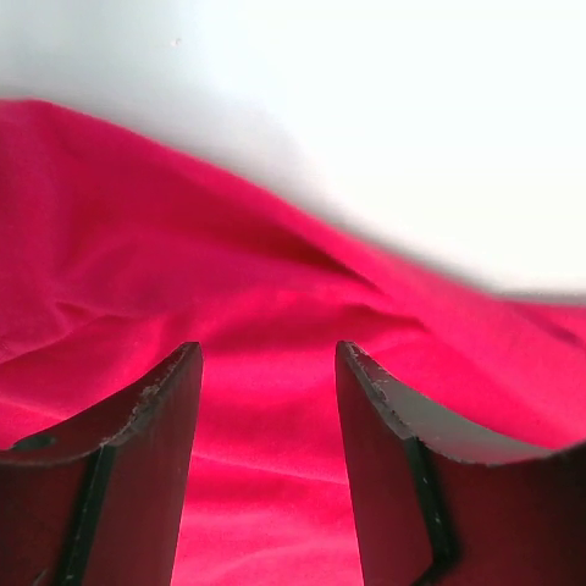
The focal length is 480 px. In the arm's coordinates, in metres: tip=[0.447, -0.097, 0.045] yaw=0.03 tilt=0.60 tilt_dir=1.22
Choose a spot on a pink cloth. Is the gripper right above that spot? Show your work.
Pink cloth: at (54, 249)
Spot straight below the gripper: (249, 324)
Offset right in the image ≈ -0.062 m
Offset up in the image ≈ 0.031 m
Image right, in the arm's axes = (cos(yaw), sin(yaw)) = (cos(0.03), sin(0.03)) = (1.000, 0.030)
Image up, in the arm's axes = (-sin(yaw), cos(yaw)) = (-0.030, 1.000)
Move = offset right × image right + offset up × image up = -0.062 × (1.000, 0.030) + 0.031 × (-0.030, 1.000) = (-0.063, 0.029) m
Target = tip + move = (0.447, -0.097) + (-0.063, 0.029) = (0.384, -0.068) m
Distance to move = √((-0.063)² + 0.029²) = 0.069 m
Lined up (within 0.02 m)? 0.069 ≥ 0.02, so no
